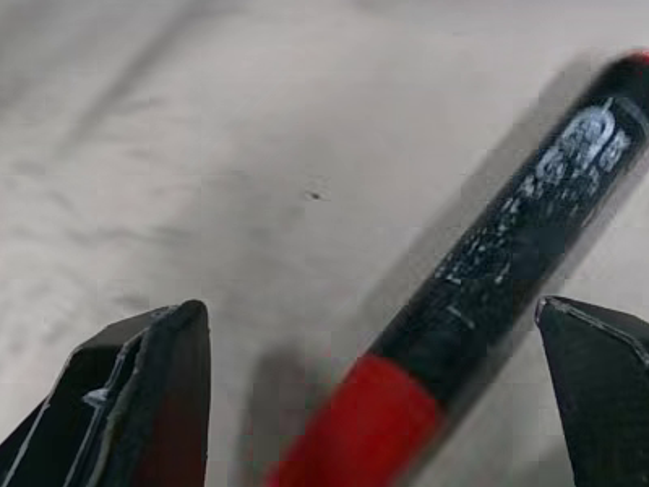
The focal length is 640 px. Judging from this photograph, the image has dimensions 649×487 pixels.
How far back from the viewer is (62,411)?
6.6 cm

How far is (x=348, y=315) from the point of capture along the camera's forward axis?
0.128 m

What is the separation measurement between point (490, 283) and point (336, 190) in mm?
43

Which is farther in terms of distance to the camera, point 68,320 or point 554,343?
point 68,320

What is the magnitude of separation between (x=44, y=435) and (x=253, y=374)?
0.061 metres

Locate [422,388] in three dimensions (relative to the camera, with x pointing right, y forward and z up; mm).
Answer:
(16, 108, -24)

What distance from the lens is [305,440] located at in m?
0.107

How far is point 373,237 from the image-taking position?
0.452 feet

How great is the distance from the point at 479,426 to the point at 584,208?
0.150 ft

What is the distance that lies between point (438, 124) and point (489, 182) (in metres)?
0.019

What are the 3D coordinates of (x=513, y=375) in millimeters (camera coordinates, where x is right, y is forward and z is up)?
(35, 121, -24)

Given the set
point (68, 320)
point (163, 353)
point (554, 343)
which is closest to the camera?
point (163, 353)

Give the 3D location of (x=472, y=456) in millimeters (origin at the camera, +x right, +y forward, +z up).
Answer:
(26, 114, -37)

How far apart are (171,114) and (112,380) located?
0.103 m

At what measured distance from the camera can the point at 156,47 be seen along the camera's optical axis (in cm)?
17.2

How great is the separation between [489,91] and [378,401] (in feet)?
0.278

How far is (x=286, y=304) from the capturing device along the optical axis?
0.131 meters

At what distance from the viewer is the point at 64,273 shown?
13.9 cm

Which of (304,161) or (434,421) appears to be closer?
(434,421)

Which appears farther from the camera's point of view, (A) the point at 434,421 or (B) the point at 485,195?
(B) the point at 485,195

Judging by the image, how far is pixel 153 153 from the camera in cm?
15.4

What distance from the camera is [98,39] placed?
17.5 cm

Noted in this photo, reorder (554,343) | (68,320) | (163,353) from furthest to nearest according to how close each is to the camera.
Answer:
(68,320), (554,343), (163,353)
